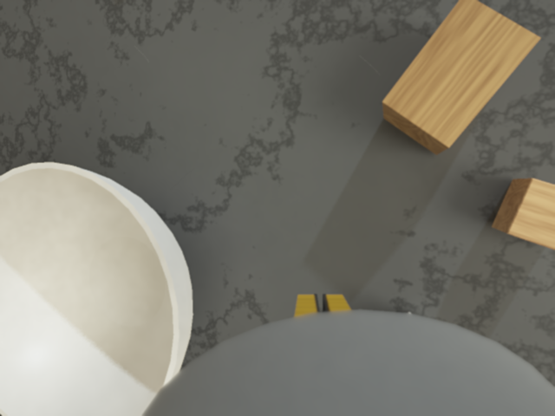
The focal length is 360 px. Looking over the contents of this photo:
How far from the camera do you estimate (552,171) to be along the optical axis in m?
0.177

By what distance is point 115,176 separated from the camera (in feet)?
0.832

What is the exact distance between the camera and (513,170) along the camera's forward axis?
0.182 meters

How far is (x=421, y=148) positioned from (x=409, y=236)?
4.8 centimetres

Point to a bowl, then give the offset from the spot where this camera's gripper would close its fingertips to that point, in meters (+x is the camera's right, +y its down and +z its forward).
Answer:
(86,295), offset (-0.154, 0.029, 0.132)

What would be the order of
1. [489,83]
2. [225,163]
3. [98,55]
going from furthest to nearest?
1. [98,55]
2. [225,163]
3. [489,83]

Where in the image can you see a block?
(456, 74)

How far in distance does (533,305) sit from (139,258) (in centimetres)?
23.5

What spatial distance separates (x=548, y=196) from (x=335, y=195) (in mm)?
99

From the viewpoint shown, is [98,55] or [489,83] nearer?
[489,83]

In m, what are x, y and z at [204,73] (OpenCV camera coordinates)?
(-0.047, -0.086, 0.229)

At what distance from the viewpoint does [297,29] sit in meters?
0.209

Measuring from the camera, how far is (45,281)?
0.835 ft

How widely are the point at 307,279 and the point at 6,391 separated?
197 mm

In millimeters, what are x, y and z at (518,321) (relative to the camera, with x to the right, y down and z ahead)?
(124, 58, 185)

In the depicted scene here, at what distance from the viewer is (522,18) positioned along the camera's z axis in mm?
176

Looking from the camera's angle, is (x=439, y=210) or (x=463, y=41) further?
(x=439, y=210)

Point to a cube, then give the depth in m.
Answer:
[529, 211], 0.158 m

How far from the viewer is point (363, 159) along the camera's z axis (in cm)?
20.3

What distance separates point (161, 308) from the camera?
0.244 m
